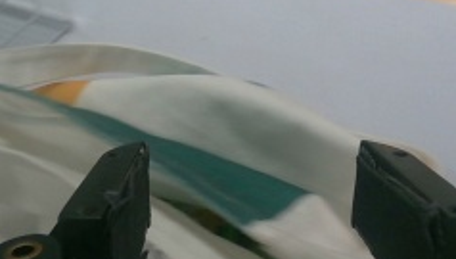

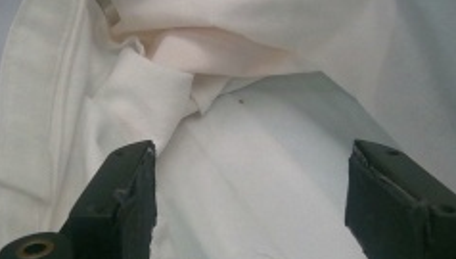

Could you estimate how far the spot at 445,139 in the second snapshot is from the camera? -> 0.179 m from the camera.
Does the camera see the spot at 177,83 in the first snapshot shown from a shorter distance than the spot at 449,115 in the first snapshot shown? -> Yes
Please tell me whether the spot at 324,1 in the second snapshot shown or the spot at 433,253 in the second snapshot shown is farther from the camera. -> The spot at 324,1 in the second snapshot shown lies farther out.
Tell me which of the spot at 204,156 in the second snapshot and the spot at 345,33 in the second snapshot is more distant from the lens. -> The spot at 204,156 in the second snapshot sits farther back.
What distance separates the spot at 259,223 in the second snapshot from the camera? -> It's about 0.207 m away.
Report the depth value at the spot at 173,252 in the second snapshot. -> Somewhere near 0.199 m.
